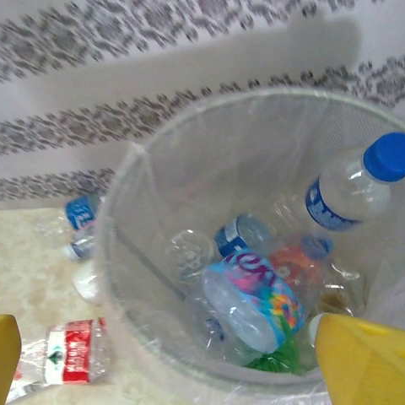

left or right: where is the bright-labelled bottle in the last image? right
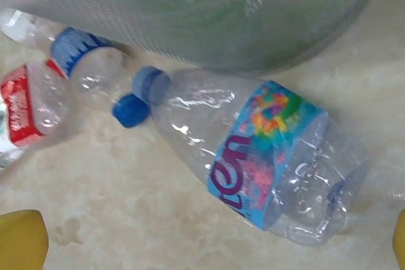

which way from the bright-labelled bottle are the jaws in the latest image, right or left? left
